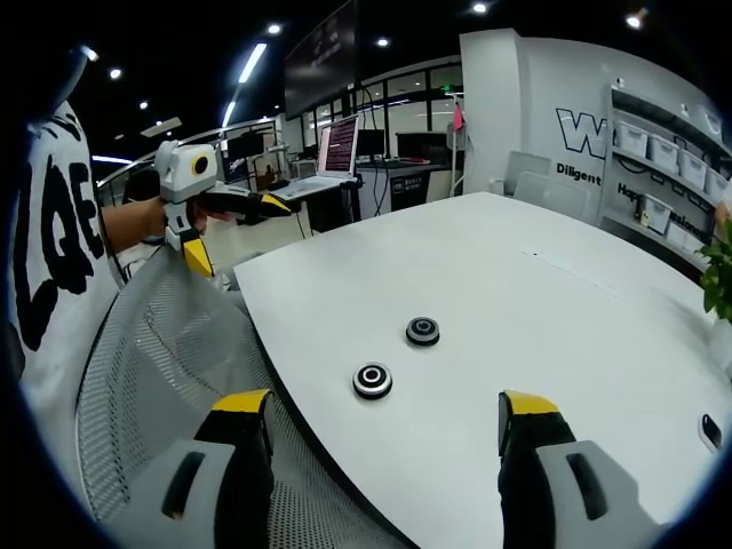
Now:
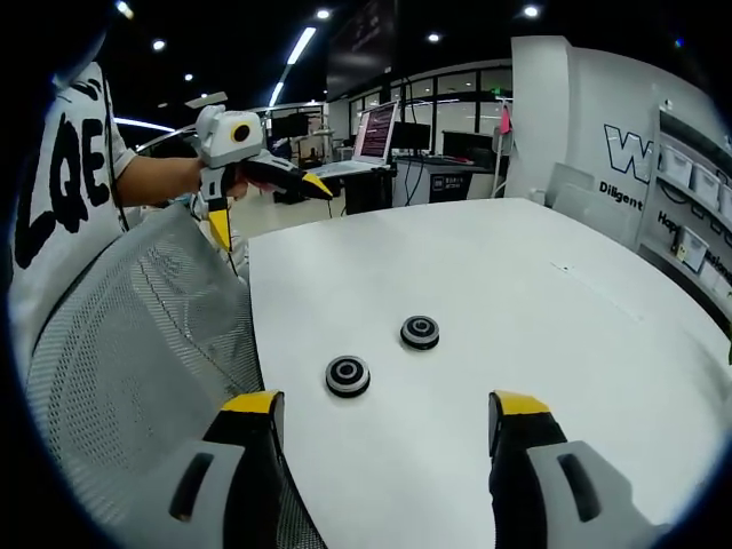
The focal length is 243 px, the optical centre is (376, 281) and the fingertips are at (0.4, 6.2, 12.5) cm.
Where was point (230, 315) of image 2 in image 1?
[226, 341]
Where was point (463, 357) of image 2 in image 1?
[463, 347]
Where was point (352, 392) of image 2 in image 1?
[378, 394]
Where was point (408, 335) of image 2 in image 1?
[413, 335]
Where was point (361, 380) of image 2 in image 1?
[385, 382]
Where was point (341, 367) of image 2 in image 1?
[366, 373]
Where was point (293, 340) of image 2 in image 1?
[309, 356]
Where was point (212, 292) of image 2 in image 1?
[207, 321]
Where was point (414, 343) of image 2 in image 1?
[419, 341]
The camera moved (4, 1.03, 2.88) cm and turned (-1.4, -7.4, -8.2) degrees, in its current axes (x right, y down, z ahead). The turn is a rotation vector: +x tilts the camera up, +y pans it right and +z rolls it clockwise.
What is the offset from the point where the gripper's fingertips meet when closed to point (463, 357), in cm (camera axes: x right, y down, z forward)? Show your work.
Same point in image 1: (463, 347)
Lens distortion: small
Corrected for the turn = (463, 347) rotated by (1.4, 7.4, 8.2) degrees = (489, 359)
Shift in x = 489 - 463 = 26 px
Pixels from centre = 489 - 376 = 113 px
Depth = (focal length * move right - pixels from centre * move ahead) / shift = (243 * 4 - 113 * 2.88) / 26 = (972 - 325.44) / 26 = 646.56 / 26 = 24.9 cm
Right of the camera ≈ 9.7 cm
Down from the camera ≈ 8.4 cm
Offset = (right, down, depth) - fingertips = (9.7, 8.4, 24.9) - (0.4, 6.2, 12.5) = (9.3, 2.2, 12.4) cm
Between the fingers? no
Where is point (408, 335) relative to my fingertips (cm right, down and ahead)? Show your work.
Same point in image 1: (413, 335)
Lens distortion: small
Corrected for the turn = (413, 335) rotated by (1.4, 7.4, 8.2) degrees = (438, 337)
Shift in x = 438 - 408 = 30 px
Pixels from centre = 438 - 376 = 62 px
Depth = (focal length * move right - pixels from centre * move ahead) / shift = (243 * 4 - 62 * 2.88) / 30 = (972 - 178.56) / 30 = 793.44 / 30 = 26.4 cm
Right of the camera ≈ 3.6 cm
Down from the camera ≈ 6.0 cm
Offset = (right, down, depth) - fingertips = (3.6, 6.0, 26.4) - (0.4, 6.2, 12.5) = (3.2, -0.2, 13.9) cm
Between the fingers? no
